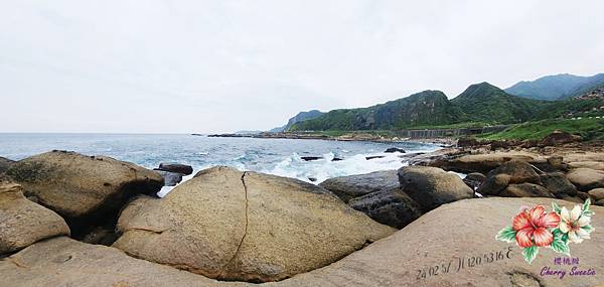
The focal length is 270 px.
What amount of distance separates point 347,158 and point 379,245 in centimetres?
3315

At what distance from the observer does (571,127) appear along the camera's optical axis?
33531 millimetres

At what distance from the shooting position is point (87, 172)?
23.8ft

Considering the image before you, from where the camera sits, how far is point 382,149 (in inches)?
2312

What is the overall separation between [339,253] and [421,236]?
1.55m

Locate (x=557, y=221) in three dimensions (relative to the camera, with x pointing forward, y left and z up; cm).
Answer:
(227, -213, -65)

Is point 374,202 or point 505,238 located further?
point 374,202

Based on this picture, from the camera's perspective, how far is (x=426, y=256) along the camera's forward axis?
3.84 metres

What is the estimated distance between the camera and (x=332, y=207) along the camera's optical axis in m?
6.49

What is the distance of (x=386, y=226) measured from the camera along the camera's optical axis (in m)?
6.64

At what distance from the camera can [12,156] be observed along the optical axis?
41875 millimetres

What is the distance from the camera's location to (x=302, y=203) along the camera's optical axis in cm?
640

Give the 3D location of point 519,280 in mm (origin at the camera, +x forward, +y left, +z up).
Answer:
(3158, -2537, -1594)

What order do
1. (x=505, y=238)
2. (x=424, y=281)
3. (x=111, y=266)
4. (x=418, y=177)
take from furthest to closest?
1. (x=418, y=177)
2. (x=111, y=266)
3. (x=424, y=281)
4. (x=505, y=238)

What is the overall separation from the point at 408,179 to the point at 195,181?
6455 millimetres

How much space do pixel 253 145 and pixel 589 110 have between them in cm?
7560

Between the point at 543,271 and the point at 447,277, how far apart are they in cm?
109

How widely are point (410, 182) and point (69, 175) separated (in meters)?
9.69

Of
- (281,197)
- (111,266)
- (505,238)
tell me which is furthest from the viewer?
(281,197)

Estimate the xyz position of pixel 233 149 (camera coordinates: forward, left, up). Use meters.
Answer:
(58.69, 14.92, -1.31)

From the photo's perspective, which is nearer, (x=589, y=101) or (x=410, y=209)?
(x=410, y=209)

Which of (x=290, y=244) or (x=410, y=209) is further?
(x=410, y=209)

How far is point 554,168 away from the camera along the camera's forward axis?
14.2m
